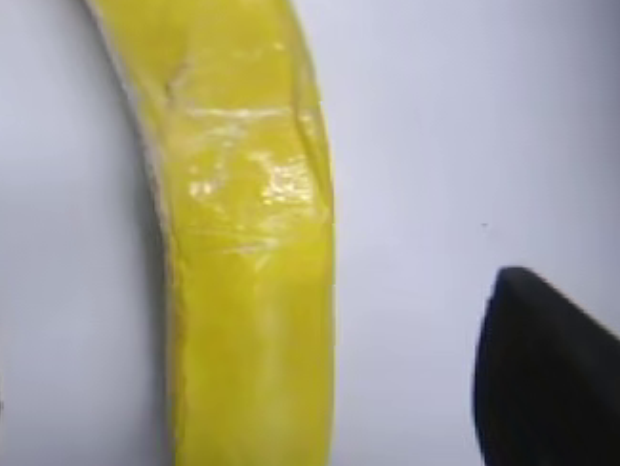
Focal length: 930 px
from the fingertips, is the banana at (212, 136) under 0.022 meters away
No
